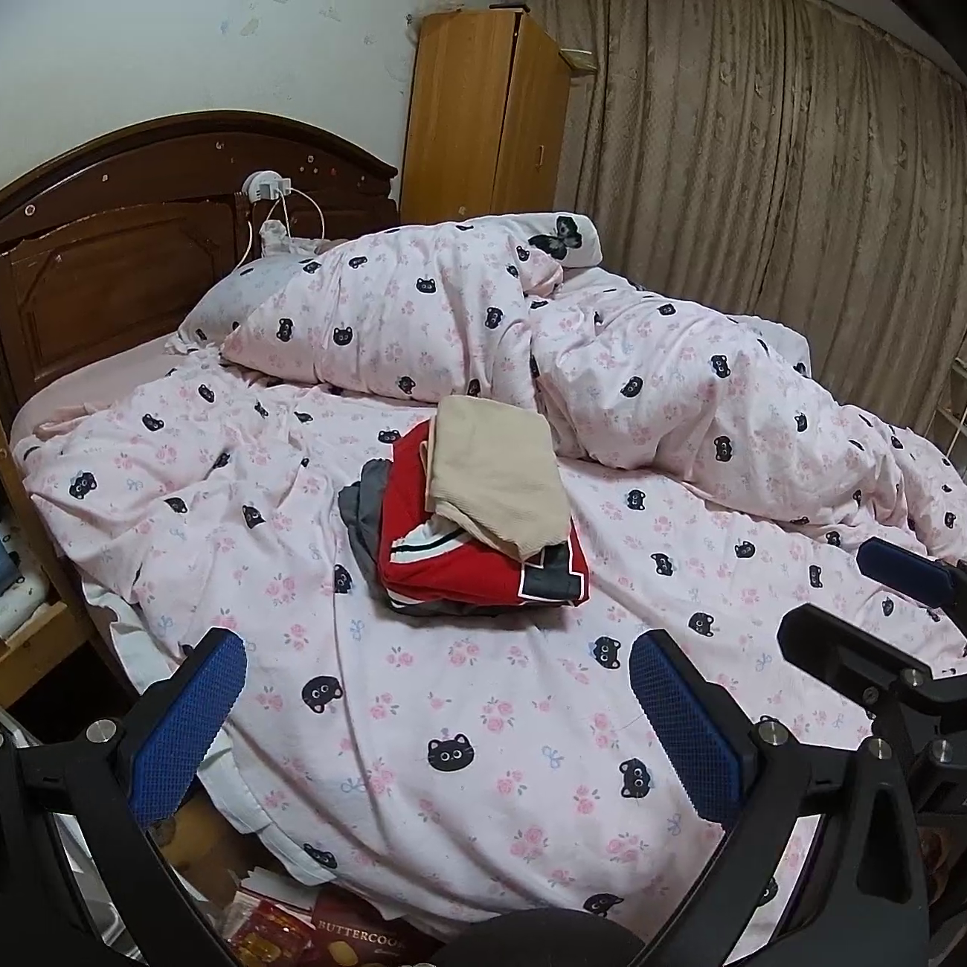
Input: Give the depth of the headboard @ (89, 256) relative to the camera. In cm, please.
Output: 68.8 cm
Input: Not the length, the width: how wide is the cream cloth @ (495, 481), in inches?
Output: 4.8 in
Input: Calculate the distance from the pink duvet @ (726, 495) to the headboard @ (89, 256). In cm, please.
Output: 128.2 cm
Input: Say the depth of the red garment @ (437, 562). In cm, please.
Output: 35.1 cm
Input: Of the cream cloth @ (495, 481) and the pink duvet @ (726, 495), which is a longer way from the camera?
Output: The pink duvet
